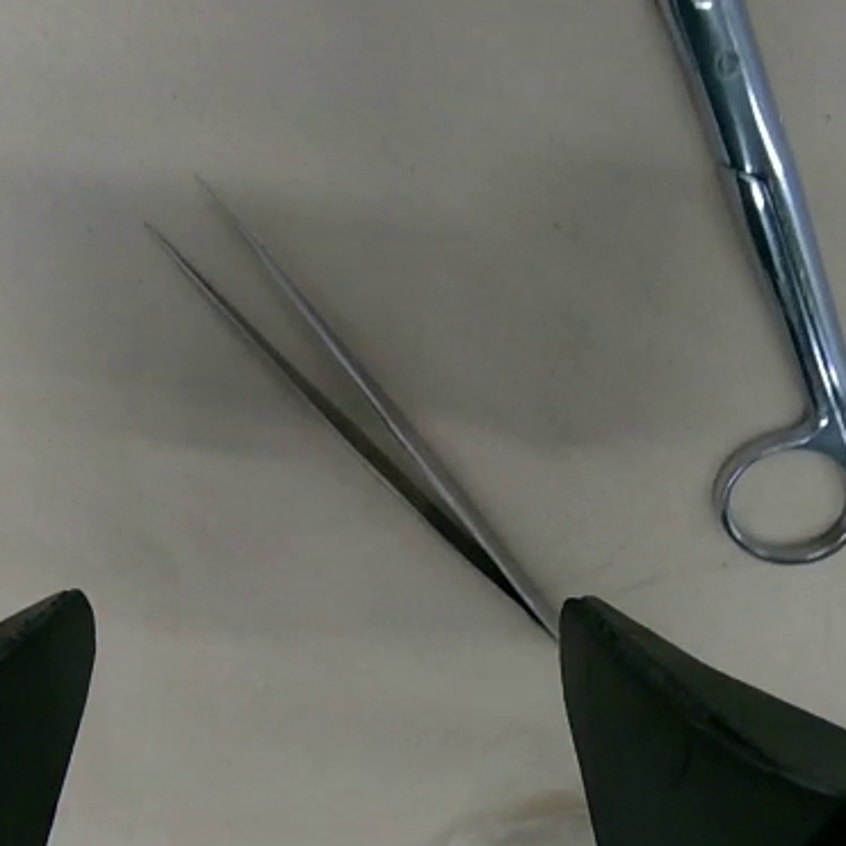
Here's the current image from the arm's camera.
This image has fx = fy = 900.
Input: Along the tool's pointing axis, how far past the tip is the tweezers seen at (464, 537) in centimeters? Answer in JSON.
Output: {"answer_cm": 3.4}
Input: Is the tweezers seen at (464, 537) located on the left relative to the gripper in this image? Answer in JSON.
Output: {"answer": false}
